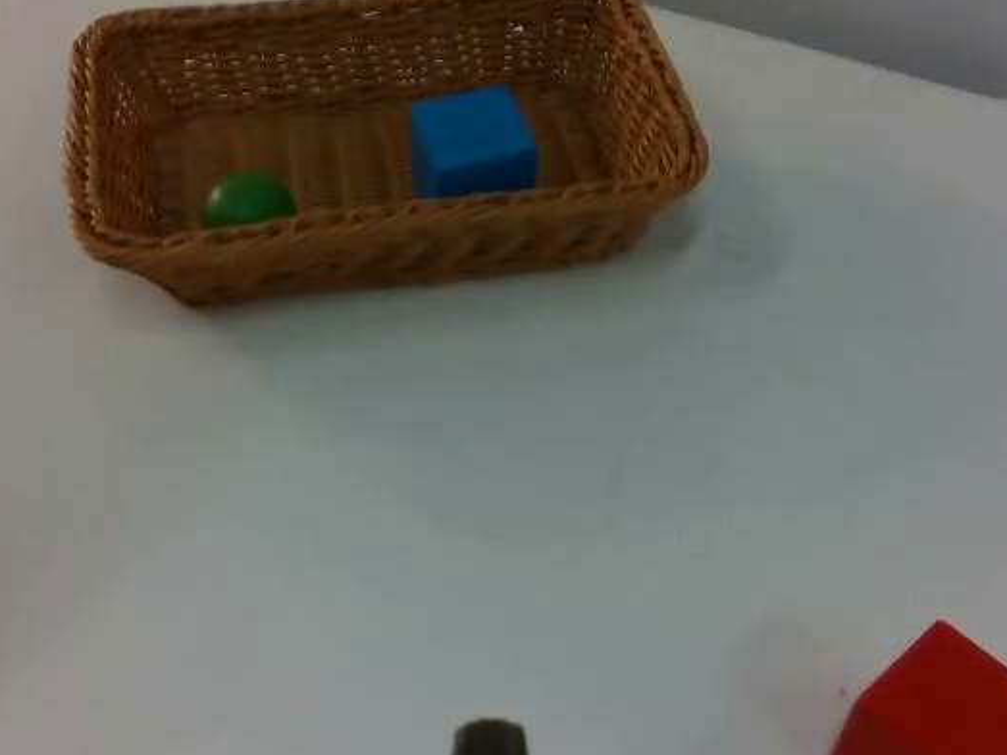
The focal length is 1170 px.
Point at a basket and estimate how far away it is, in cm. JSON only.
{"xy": [418, 243], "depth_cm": 54.4}
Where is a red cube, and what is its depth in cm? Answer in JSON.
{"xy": [946, 744], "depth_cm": 37.1}
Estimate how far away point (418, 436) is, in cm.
52.0
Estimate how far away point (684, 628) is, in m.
0.455
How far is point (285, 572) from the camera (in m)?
0.473
